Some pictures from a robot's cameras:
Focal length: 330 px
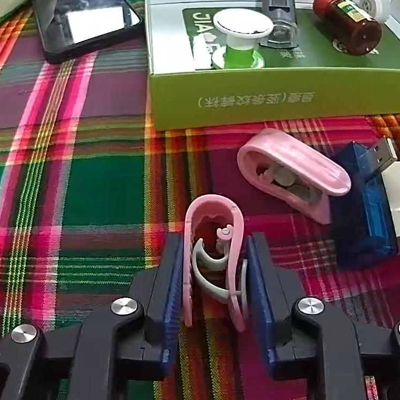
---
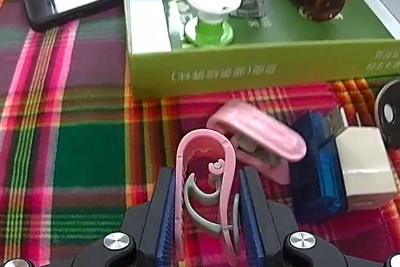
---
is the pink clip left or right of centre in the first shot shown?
Right
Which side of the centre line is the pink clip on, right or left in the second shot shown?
Right
